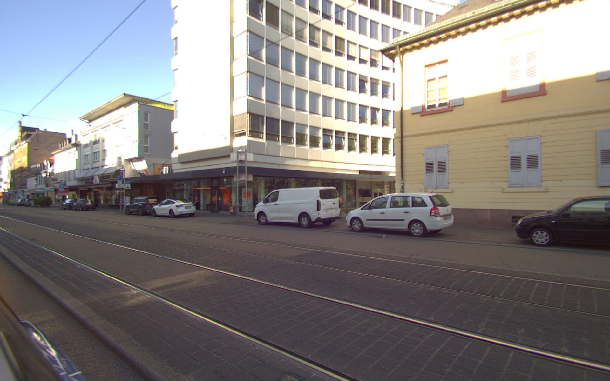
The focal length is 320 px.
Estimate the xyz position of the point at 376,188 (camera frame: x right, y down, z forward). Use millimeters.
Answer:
(8733, -93, 36474)

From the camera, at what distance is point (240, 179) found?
2348 centimetres

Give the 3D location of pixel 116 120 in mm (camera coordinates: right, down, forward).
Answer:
(-24983, -9125, 43093)

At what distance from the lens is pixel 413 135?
1603 centimetres

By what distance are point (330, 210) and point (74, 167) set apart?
57.4 meters

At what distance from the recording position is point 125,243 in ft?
31.3

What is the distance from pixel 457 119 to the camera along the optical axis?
14.7 m

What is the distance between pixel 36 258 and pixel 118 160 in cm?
3778

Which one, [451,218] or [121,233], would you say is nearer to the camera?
[451,218]

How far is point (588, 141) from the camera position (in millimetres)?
11739

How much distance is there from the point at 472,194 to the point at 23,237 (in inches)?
719

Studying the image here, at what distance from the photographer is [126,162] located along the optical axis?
41348mm

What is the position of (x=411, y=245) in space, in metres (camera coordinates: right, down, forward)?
(3.56, 1.76, 10.13)

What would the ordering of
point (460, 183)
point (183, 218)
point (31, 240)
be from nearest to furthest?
point (31, 240), point (460, 183), point (183, 218)

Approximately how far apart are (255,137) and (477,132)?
2125 cm

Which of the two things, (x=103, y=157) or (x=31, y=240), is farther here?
(x=103, y=157)

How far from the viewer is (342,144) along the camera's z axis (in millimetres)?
33657

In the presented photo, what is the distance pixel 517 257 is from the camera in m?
8.01

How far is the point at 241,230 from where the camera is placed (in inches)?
615

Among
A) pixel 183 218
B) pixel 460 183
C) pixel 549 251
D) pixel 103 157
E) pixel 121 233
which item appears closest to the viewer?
pixel 549 251

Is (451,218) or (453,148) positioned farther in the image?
(453,148)

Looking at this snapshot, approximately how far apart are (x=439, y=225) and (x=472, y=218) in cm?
409

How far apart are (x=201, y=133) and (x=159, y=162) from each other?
1430 cm
